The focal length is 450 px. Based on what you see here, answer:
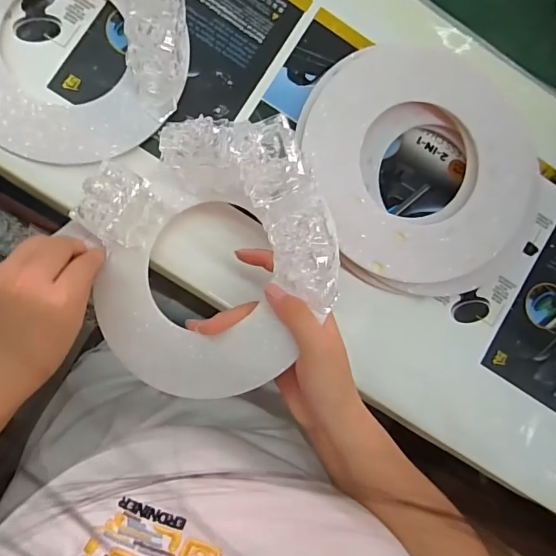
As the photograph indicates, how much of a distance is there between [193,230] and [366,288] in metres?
0.161

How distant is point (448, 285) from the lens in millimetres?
401

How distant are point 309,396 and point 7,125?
0.327 m

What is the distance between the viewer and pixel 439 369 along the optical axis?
16.34 inches

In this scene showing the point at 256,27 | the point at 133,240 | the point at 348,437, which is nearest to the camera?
the point at 348,437

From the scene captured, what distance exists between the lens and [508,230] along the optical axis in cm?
37.6

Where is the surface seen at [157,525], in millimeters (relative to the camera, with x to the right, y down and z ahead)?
(-65, 135, 246)

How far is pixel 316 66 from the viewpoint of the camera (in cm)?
40.5

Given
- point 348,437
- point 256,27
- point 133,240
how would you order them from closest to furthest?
point 348,437 → point 133,240 → point 256,27

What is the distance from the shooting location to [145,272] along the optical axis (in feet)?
1.173

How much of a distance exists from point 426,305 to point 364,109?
180 mm

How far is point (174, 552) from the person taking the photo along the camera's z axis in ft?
0.778

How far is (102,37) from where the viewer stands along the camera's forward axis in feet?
1.244

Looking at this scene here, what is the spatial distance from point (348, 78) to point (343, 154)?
63 mm

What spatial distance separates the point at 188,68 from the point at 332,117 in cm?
13.1

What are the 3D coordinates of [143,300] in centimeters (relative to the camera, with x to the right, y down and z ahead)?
(-10.5, 1.8, 35.3)

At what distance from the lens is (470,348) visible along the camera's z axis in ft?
1.352

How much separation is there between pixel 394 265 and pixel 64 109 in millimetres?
301

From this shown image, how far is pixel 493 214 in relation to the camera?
37.5cm

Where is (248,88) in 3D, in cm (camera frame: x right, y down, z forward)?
(-2.6, -16.7, 39.6)

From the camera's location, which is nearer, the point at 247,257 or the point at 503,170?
the point at 247,257

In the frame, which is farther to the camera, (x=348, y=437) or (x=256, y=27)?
(x=256, y=27)
